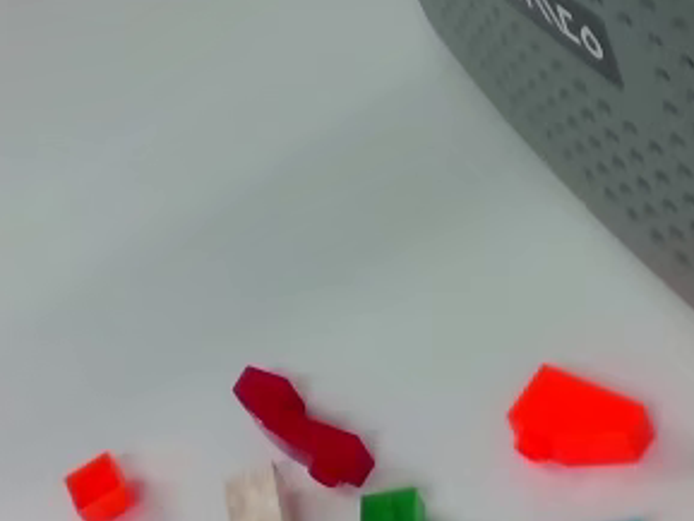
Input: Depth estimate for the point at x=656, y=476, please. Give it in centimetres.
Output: 37.5 centimetres
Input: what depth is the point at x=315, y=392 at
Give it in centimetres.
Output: 43.0 centimetres
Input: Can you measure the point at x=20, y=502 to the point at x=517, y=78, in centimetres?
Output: 19.7 centimetres
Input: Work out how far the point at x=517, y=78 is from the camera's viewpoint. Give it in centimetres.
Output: 40.9 centimetres
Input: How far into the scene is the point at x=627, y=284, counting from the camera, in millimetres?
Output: 415 millimetres
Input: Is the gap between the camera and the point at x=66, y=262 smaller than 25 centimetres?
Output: nope
